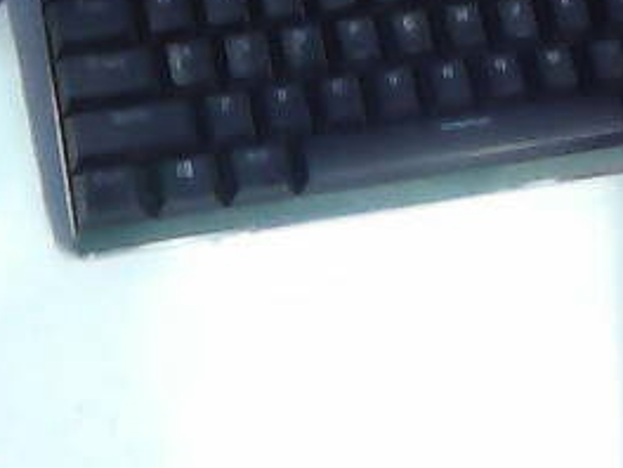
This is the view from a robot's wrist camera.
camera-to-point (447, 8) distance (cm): 35.9
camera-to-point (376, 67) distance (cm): 35.6
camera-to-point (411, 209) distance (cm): 38.3
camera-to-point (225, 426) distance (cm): 35.7
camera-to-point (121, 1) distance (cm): 34.2
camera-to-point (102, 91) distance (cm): 33.8
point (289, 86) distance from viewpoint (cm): 34.8
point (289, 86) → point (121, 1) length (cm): 6.1
